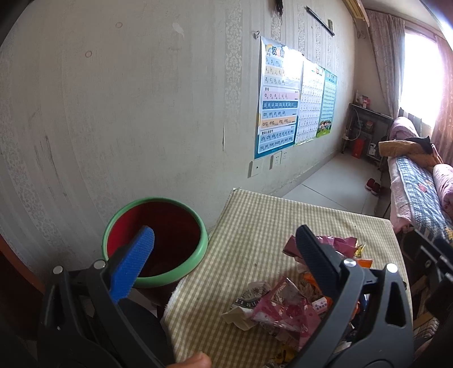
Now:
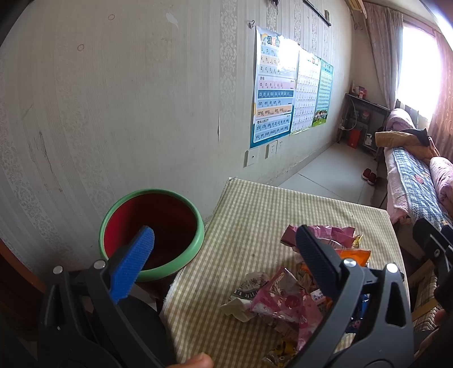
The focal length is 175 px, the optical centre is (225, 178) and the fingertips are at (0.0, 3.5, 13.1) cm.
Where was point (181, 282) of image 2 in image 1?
[183, 290]
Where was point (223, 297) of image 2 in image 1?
[225, 305]
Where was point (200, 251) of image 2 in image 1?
[203, 259]
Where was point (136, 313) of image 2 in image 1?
[136, 318]
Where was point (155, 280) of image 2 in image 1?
[156, 287]
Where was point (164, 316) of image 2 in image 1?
[165, 323]
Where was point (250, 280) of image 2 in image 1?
[252, 290]
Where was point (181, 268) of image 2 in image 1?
[183, 276]
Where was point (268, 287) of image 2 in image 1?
[269, 296]
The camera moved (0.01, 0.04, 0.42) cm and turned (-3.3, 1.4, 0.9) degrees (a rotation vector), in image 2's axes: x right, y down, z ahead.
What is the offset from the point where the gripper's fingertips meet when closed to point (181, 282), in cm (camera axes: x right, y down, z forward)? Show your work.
Same point in image 1: (183, 290)
Lens distortion: too large to triangulate
Depth by eye ≈ 25.5 cm
Right of the camera ≈ -7.5 cm
Down from the camera ≈ 18.1 cm
From the fingertips = (right, down, depth) - fingertips = (-7.5, 18.1, 25.5) - (0.0, 3.5, 13.1) = (-7.5, 14.6, 12.4) cm
Is that point where the fingertips would close? no
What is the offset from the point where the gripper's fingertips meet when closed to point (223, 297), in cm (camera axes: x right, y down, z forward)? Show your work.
Same point in image 1: (225, 305)
Lens distortion: too large to triangulate
Depth by eye ≈ 24.3 cm
Right of the camera ≈ -0.3 cm
Down from the camera ≈ 20.0 cm
From the fingertips = (right, down, depth) - fingertips = (-0.3, 20.0, 24.3) - (0.0, 3.5, 13.1) = (-0.3, 16.5, 11.2) cm
Is that point where the fingertips would close? no
